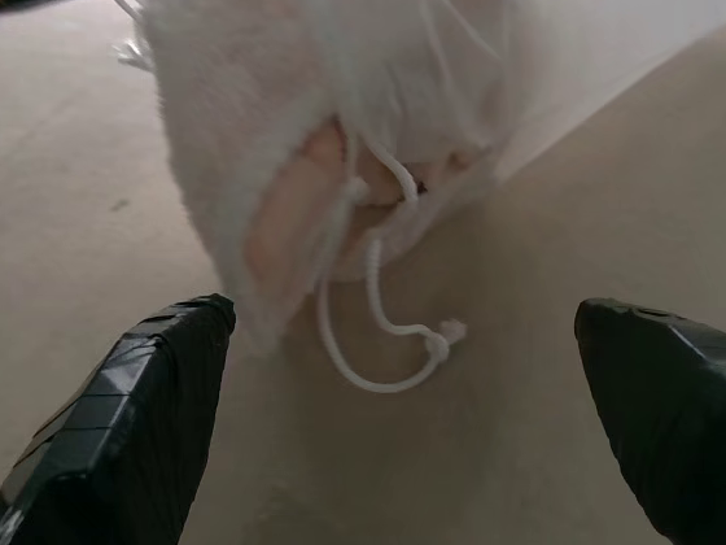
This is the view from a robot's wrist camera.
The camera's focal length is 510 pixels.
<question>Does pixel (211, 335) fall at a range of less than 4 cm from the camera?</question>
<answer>no</answer>
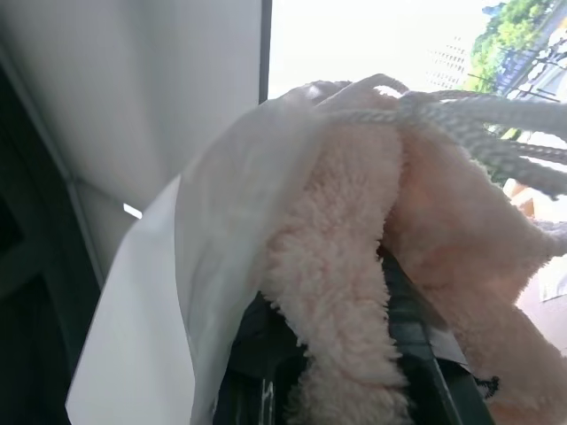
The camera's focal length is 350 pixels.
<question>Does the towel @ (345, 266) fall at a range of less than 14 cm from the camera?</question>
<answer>yes</answer>
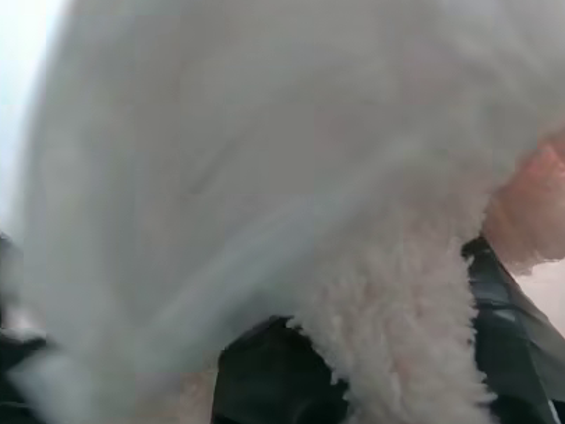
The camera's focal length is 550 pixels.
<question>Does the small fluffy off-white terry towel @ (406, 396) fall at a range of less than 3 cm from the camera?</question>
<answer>no</answer>
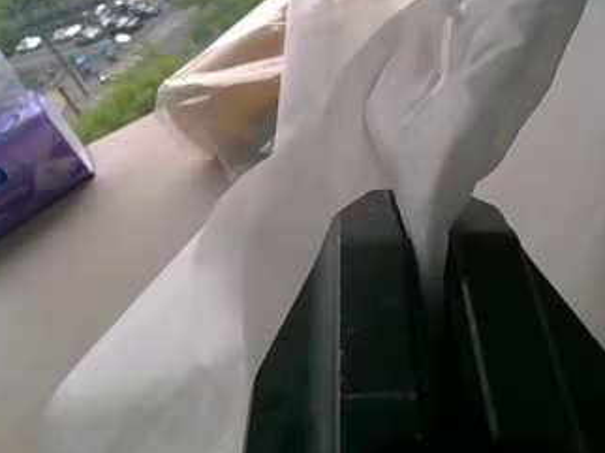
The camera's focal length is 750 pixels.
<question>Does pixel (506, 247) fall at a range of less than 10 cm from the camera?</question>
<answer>yes</answer>
